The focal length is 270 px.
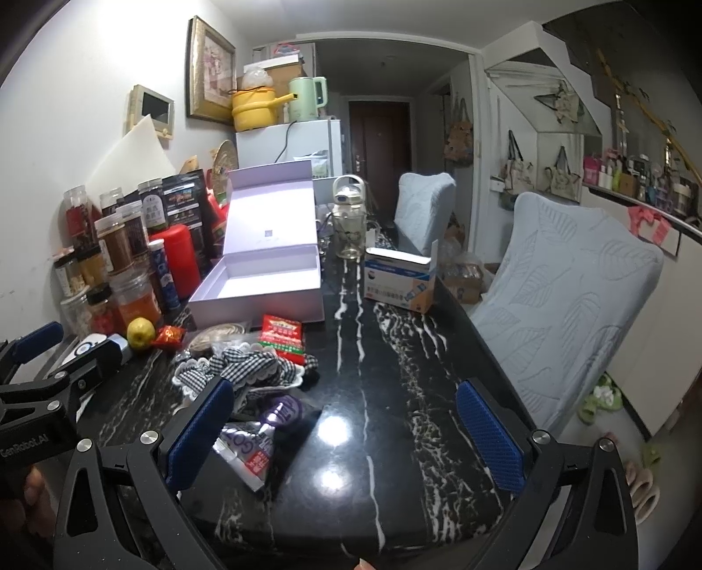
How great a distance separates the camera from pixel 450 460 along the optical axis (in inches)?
8.19

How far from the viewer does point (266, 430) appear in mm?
199

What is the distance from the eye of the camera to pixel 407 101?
3.172 m

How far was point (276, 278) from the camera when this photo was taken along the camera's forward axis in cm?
58.3

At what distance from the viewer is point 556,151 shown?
1.606 m

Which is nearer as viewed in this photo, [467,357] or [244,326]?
[467,357]

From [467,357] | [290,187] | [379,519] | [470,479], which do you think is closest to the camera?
[379,519]

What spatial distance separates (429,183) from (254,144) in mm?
842

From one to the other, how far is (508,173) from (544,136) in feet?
2.137

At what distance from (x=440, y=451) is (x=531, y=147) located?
2508mm

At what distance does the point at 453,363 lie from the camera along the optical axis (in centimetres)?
32.8

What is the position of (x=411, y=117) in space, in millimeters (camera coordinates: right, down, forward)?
(989, -2712, 3301)

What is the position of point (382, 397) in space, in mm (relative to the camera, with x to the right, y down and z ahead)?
(42, 111, 288)

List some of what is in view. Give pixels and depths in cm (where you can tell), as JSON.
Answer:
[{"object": "blue-and-white carton", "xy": [402, 280], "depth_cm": 43.4}, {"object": "purple-and-white snack packet", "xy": [258, 443], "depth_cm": 18.8}, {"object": "open lilac gift box", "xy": [263, 285]}]

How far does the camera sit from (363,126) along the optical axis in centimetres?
342.1

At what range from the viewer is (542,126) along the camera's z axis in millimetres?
1519

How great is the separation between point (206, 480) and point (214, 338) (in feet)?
0.697

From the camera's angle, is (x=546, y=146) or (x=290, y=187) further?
(x=546, y=146)
